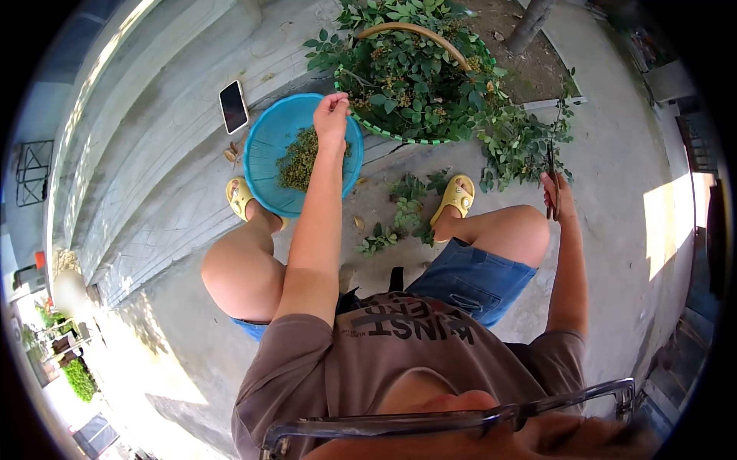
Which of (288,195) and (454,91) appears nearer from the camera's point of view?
(454,91)

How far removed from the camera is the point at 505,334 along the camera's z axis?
882mm

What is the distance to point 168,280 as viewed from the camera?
1058 millimetres

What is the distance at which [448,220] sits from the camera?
719 mm

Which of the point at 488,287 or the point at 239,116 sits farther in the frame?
the point at 239,116

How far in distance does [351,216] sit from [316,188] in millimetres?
491

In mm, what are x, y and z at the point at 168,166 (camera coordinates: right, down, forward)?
(-697, -263, 600)

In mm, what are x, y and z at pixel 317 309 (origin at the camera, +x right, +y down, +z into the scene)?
(-59, 90, 294)

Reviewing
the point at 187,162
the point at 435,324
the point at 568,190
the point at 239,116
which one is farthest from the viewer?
the point at 187,162

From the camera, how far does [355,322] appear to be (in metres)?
0.303

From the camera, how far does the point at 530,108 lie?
26.72 inches

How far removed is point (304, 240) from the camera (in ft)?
1.220

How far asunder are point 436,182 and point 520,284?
1.754ft

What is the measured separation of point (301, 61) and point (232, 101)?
23.4cm

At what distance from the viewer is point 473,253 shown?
442 mm

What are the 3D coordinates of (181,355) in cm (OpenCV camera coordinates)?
(-132.9, 84.7, 119.2)

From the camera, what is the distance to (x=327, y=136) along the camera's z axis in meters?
0.375

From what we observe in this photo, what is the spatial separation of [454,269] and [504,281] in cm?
11.6

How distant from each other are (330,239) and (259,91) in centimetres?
50.9

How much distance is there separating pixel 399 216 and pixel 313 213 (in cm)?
52.1

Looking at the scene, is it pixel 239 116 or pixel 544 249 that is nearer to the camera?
pixel 544 249

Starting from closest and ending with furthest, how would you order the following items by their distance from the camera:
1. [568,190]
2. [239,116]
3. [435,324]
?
[435,324] < [568,190] < [239,116]

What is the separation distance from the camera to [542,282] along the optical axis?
84.0 cm
